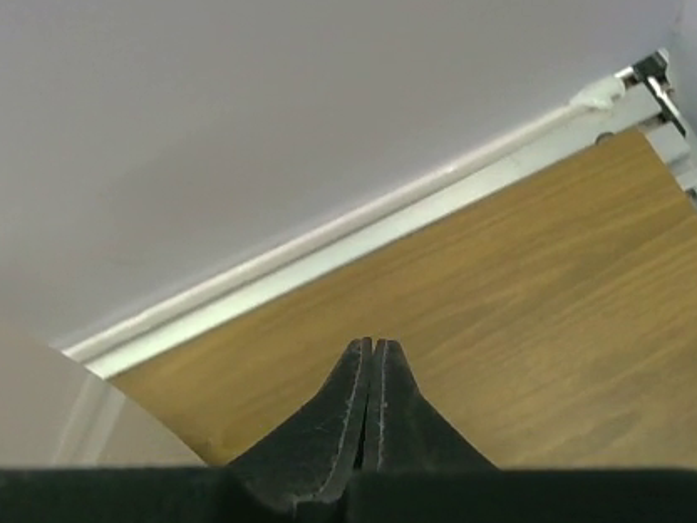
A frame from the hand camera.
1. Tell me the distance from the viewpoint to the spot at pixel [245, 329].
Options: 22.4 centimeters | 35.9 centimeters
35.9 centimeters
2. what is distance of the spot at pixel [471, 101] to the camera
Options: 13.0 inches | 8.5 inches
13.0 inches
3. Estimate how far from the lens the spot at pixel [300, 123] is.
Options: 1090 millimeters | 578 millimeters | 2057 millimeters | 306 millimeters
306 millimeters
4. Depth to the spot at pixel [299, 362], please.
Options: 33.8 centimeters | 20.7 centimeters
33.8 centimeters
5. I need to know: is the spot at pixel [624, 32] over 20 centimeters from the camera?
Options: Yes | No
Yes
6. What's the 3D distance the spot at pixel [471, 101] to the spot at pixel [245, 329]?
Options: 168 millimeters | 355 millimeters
168 millimeters
